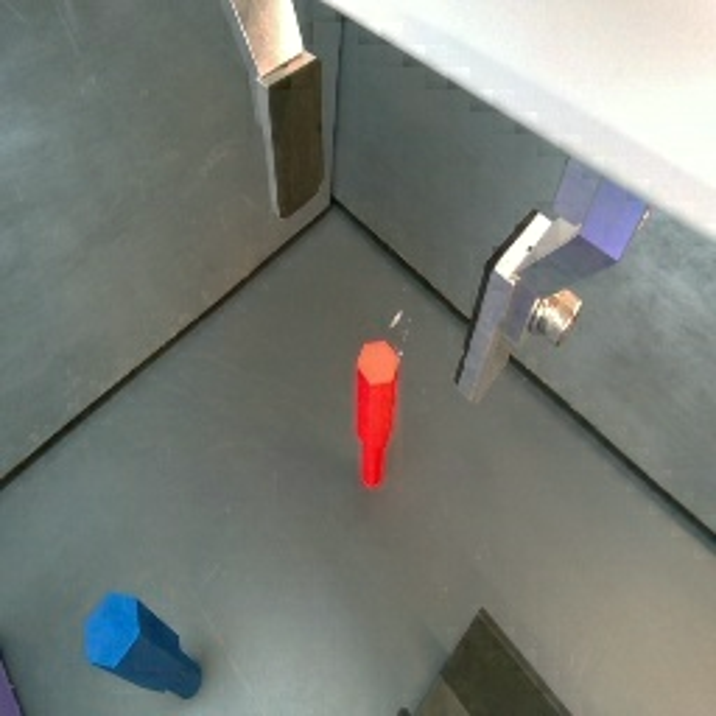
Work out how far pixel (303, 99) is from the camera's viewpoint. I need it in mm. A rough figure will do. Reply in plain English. Around 121 mm.
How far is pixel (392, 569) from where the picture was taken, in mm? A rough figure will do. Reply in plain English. Depth: 282 mm.
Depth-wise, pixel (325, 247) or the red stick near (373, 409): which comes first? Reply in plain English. It looks like the red stick near (373, 409) is nearer.
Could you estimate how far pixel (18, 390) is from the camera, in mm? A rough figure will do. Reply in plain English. Estimated at 305 mm.
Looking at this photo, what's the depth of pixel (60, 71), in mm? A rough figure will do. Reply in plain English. Pixel (60, 71) sits about 311 mm away.
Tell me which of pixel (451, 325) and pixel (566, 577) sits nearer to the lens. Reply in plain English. The closer one is pixel (566, 577).
